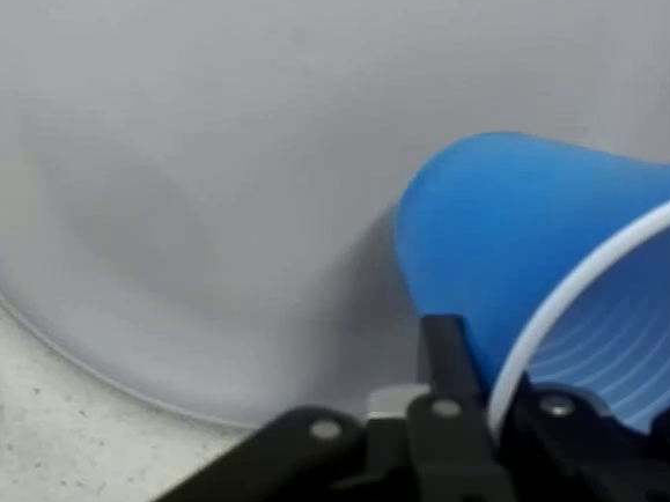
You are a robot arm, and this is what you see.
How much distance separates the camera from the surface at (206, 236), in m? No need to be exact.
Roughly 0.29 m.
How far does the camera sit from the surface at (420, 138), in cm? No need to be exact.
Roughly 29 cm.
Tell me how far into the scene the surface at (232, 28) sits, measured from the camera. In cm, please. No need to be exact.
Roughly 28 cm.
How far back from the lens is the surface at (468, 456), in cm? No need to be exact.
Roughly 11 cm.
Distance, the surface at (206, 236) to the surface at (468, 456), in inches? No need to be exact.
Roughly 8 in.
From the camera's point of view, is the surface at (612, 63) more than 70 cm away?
No.
